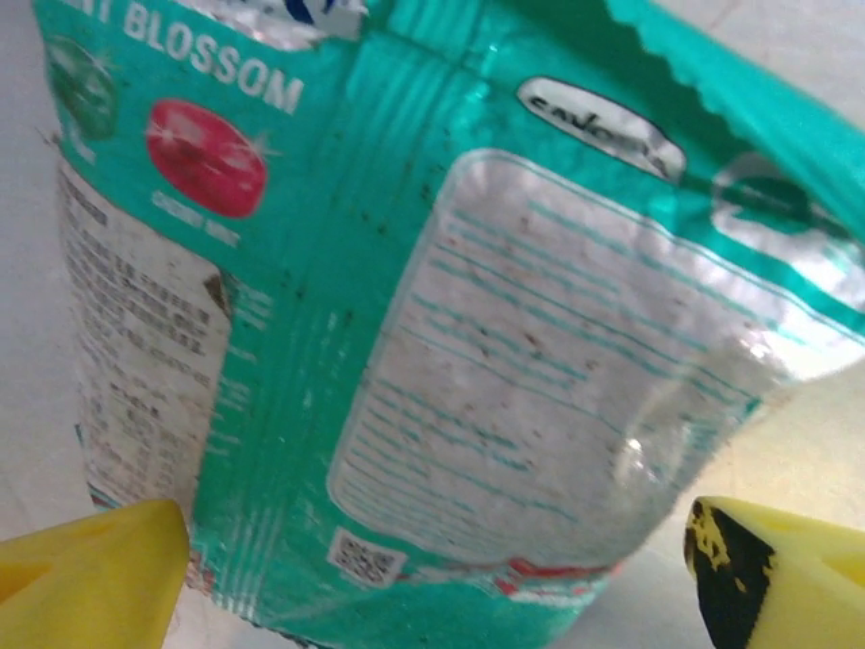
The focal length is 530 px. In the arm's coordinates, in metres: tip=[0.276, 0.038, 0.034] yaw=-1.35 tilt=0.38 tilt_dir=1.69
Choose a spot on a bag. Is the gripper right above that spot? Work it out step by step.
Bag: at (439, 277)
Where the gripper would land: (434, 526)
Gap right in the picture ≈ 0.006 m
Gap up in the picture ≈ 0.050 m
Picture right, in the arm's axes = (cos(yaw), sin(yaw)) = (cos(-1.35), sin(-1.35)) = (0.219, -0.976)
Picture up, in the arm's axes = (-sin(yaw), cos(yaw)) = (0.976, 0.219)
Move = gap right × picture right + gap up × picture up = 0.006 × (0.219, -0.976) + 0.050 × (0.976, 0.219) = (0.050, 0.005) m
Target = tip + move = (0.276, 0.038) + (0.050, 0.005) = (0.326, 0.043) m
Length of the move = √(0.050² + 0.005²) = 0.050 m
Lined up (within 0.02 m)? 0.050 ≥ 0.02, so no
